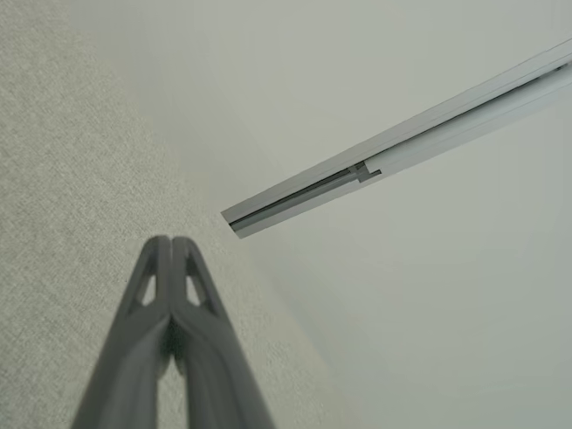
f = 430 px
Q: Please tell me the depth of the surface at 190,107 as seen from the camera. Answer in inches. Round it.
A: 26 in
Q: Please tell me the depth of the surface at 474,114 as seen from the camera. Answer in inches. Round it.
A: 27 in
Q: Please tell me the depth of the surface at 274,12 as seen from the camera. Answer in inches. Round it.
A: 23 in
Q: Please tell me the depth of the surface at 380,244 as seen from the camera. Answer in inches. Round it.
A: 31 in
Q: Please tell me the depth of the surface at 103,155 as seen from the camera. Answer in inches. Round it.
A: 10 in
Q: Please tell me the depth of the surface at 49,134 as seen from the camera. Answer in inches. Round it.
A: 9 in
